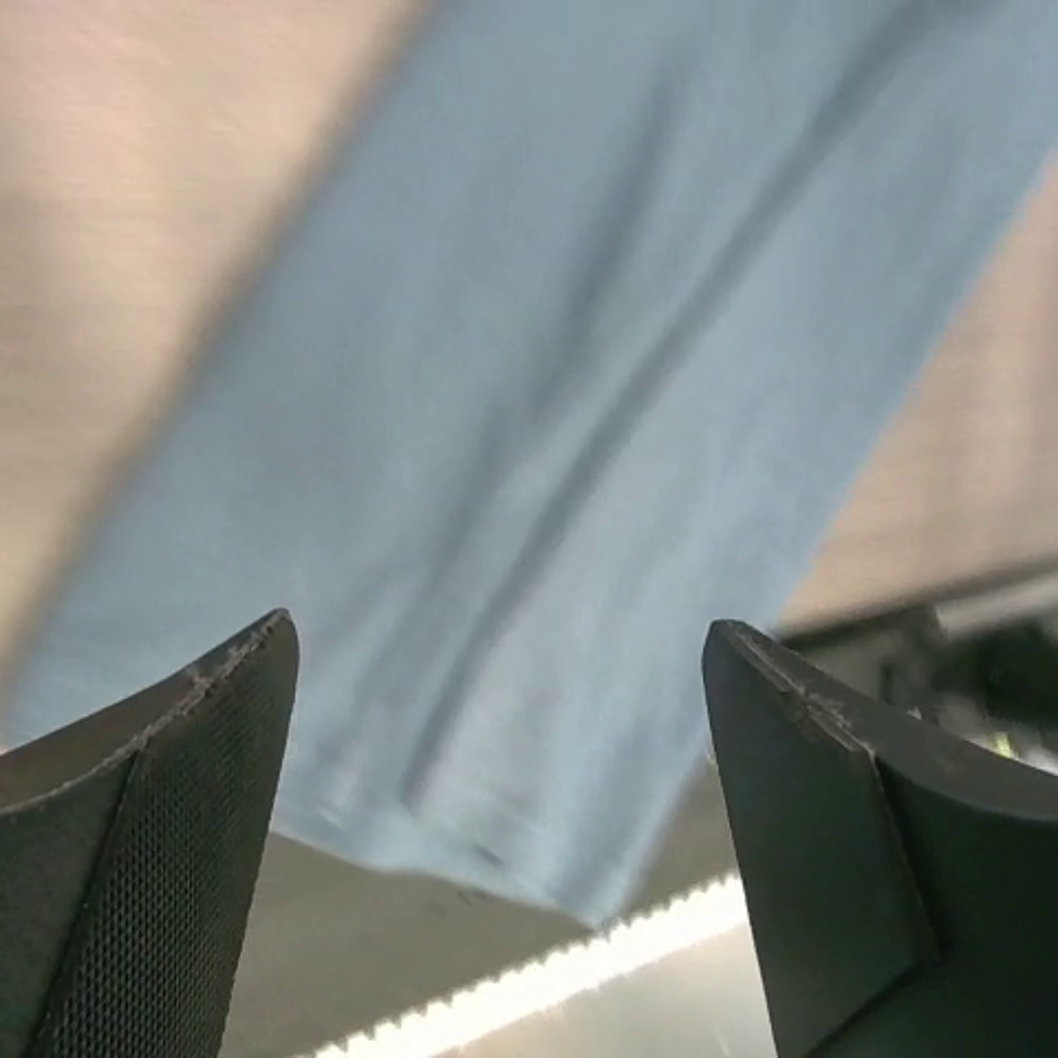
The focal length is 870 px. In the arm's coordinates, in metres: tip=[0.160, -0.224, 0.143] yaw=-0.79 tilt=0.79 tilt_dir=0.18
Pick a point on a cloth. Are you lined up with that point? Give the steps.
Cloth: at (541, 402)
Where the gripper would land if lowered straight down: (292, 500)
Error right in the picture ≈ 0.086 m
Error up in the picture ≈ 0.024 m
Picture right, in the arm's axes = (cos(yaw), sin(yaw)) = (cos(-0.79), sin(-0.79)) = (0.704, -0.710)
Picture up, in the arm's axes = (-sin(yaw), cos(yaw)) = (0.710, 0.704)
Move = error right × picture right + error up × picture up = 0.086 × (0.704, -0.710) + 0.024 × (0.710, 0.704) = (0.078, -0.044) m
Goal = tip + move = (0.160, -0.224) + (0.078, -0.044) = (0.238, -0.268) m
Distance to move = √(0.078² + (-0.044)²) = 0.090 m
Lined up (within 0.02 m)? 0.090 ≥ 0.02, so no
